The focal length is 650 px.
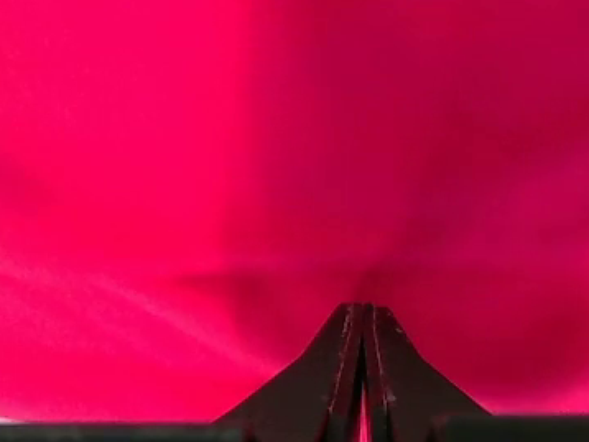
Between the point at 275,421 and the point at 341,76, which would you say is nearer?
the point at 275,421

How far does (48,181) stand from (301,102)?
66 mm

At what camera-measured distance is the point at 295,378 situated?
9.9 cm

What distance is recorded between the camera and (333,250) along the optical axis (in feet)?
0.476

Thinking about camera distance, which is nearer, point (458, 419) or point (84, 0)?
point (458, 419)

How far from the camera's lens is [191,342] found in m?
0.173

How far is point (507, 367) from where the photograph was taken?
150 mm

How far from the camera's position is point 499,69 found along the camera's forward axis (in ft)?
0.371

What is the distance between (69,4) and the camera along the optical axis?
0.129 m

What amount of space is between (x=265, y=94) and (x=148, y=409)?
0.112 metres

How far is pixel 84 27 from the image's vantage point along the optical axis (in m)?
0.131

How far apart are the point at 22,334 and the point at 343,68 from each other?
0.414ft

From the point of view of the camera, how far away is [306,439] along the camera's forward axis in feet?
0.242

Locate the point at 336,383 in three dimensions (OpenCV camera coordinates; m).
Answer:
(0.006, 0.024, 0.096)

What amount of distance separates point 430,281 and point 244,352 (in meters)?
0.055

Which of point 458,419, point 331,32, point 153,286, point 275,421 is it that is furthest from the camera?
point 153,286

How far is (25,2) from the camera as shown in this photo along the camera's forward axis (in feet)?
0.430

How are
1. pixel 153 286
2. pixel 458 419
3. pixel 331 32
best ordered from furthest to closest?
pixel 153 286 > pixel 331 32 > pixel 458 419

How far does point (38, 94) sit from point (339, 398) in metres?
0.095

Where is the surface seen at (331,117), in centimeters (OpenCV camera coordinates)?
(0.7, -2.0, 12.7)

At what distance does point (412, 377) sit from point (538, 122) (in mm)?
54

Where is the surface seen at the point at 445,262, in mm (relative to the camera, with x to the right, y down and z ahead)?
(33, 9, 139)

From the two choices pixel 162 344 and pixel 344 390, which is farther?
pixel 162 344
